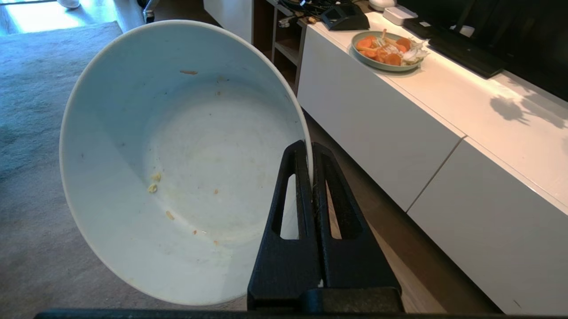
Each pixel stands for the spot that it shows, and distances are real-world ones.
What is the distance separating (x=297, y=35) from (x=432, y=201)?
79.6 centimetres

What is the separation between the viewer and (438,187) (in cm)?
70.0

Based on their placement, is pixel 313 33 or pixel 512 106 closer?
pixel 512 106

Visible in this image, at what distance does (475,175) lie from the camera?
0.608m

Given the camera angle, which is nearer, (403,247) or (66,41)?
(403,247)

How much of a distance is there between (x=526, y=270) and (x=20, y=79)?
6.130ft

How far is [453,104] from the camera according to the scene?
68.1cm

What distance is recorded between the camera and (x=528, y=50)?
0.776 meters

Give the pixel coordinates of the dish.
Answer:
(177,168)

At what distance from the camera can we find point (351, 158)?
43.02 inches

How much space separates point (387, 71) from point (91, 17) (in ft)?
5.904

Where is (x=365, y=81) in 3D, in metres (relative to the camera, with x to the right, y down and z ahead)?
(0.222, -0.216, 0.775)

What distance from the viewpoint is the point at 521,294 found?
617 millimetres

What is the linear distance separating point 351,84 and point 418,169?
301 mm

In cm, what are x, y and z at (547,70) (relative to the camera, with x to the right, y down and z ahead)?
(70.8, -24.4, 75.7)

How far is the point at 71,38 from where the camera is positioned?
149.9 centimetres

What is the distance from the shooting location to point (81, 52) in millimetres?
1417

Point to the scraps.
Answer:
(153, 188)

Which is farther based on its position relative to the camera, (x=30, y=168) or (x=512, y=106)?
(x=30, y=168)
